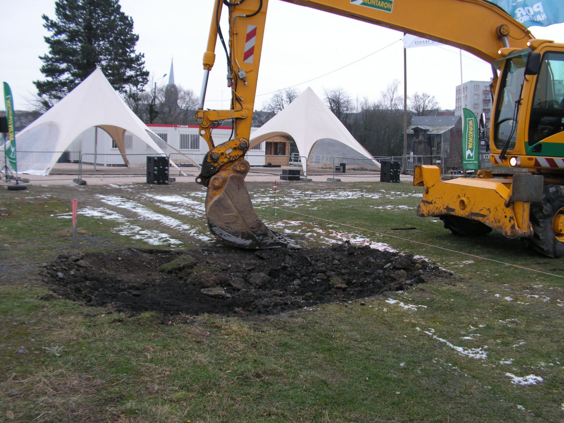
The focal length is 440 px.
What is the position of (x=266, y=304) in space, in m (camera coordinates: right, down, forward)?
(-0.16, 0.97, 4.54)

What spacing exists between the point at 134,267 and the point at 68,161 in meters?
29.6

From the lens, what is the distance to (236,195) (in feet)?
21.8

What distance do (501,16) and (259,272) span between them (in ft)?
20.0

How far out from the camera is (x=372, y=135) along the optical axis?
52531 millimetres

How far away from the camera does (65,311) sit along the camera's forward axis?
13.0 feet

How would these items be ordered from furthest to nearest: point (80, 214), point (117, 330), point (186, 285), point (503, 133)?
point (80, 214), point (503, 133), point (186, 285), point (117, 330)

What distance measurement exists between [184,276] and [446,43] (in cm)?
590

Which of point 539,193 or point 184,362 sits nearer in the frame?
point 184,362

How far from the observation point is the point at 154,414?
2520 millimetres

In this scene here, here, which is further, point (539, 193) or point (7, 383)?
point (539, 193)

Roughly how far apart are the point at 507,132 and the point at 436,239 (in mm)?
2253

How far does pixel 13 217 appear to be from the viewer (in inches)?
355

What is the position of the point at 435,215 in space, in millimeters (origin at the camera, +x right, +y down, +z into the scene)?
(2804, 79, 7957)

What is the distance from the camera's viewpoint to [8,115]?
51.9 ft

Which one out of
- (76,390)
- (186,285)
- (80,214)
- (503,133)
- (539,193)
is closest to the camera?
(76,390)

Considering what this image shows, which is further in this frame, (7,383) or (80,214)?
(80,214)

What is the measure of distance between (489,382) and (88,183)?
1801 cm

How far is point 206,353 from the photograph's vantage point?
3.33 metres

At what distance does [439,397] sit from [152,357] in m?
2.02

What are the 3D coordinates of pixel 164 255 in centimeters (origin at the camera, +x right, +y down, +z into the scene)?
(-174, 65, 646)

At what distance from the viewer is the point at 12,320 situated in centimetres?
370

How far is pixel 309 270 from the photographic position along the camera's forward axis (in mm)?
5879
